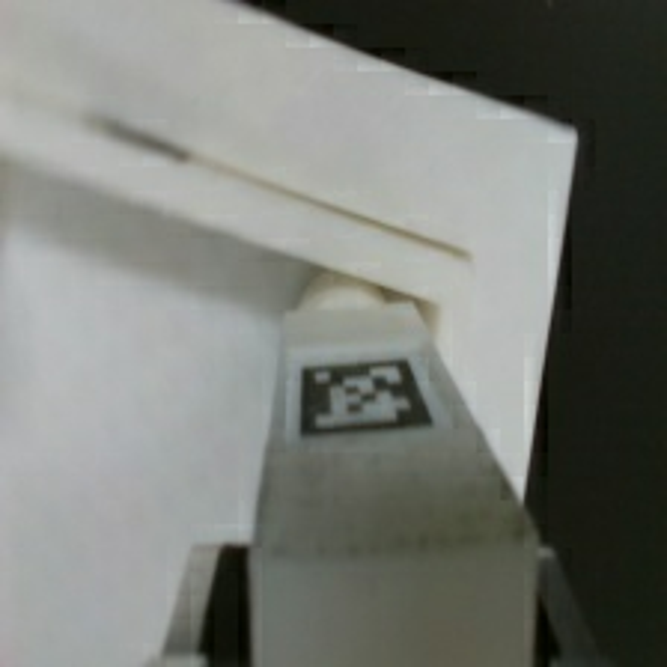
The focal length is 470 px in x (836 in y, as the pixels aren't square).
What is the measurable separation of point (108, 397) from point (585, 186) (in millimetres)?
143

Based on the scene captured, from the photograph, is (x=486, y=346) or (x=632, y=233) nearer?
(x=486, y=346)

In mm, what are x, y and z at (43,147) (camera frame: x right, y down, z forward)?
(-66, -23, 106)

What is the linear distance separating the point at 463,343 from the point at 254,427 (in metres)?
0.064

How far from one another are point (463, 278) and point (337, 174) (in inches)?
1.24

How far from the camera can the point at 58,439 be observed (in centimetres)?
14.3

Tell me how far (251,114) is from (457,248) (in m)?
0.049

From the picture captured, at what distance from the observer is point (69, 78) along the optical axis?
104 millimetres

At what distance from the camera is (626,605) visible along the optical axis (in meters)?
0.148

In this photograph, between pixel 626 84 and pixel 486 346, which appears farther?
pixel 626 84

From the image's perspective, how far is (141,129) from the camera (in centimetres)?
10.5

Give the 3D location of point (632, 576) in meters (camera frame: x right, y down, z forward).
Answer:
(0.092, 0.044, 0.147)

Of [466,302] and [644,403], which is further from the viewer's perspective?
[644,403]

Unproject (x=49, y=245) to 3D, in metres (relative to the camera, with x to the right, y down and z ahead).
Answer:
(-0.083, -0.013, 0.136)

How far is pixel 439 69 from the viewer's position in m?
0.131

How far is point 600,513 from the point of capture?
0.145m

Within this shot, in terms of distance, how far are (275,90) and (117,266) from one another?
0.207ft

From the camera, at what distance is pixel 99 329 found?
13.9 centimetres

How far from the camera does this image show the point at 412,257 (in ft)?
0.353

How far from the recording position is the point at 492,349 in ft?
0.359

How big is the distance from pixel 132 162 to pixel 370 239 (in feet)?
0.179
